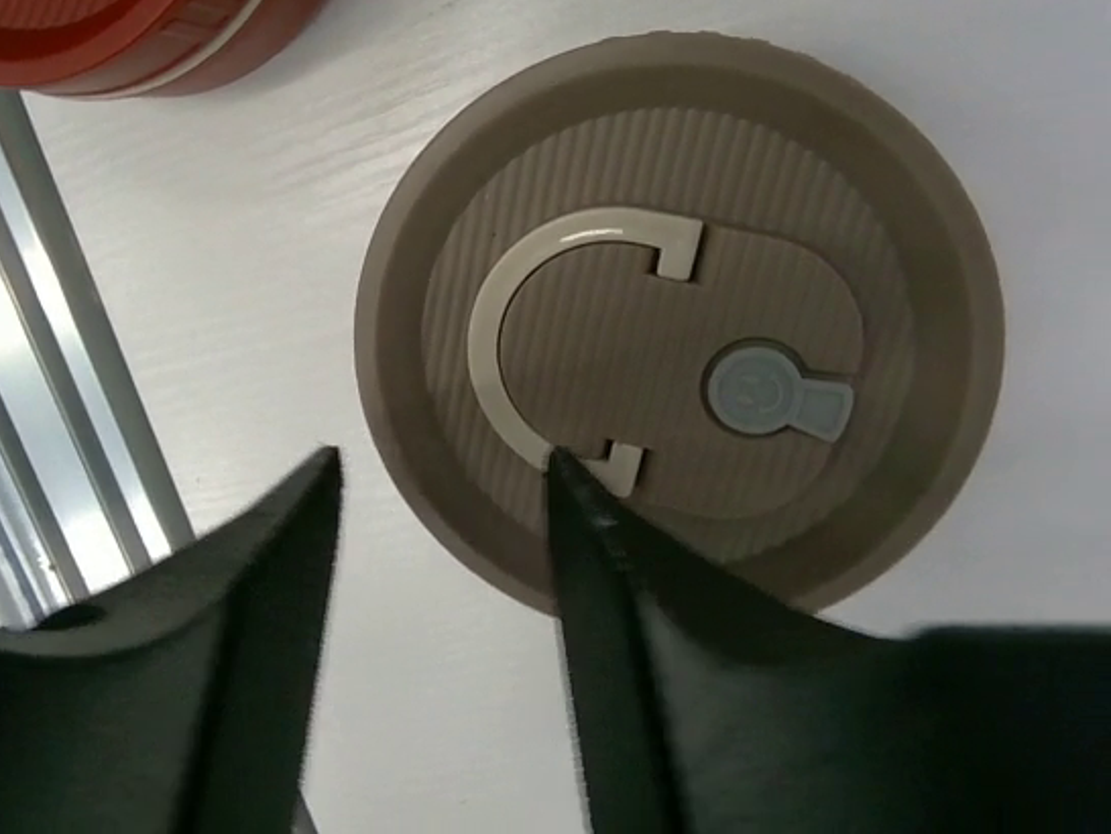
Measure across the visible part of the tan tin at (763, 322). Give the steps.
Physical size ≈ 11.2 cm
Edges: (355, 322), (1002, 322)
Size in pixels = 1002 − 355 = 647 px
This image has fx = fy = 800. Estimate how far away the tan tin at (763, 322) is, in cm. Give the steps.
Depth = focal length × physical size / size in pixels = 800 × 11.2 / 647 = 13.8 cm
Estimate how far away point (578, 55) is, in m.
0.13
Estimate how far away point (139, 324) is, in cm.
23.9
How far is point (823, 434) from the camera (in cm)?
13.8
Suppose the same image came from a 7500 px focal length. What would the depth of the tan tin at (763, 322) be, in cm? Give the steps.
Depth = focal length × physical size / size in pixels = 7500 × 11.2 / 647 = 129.8 cm
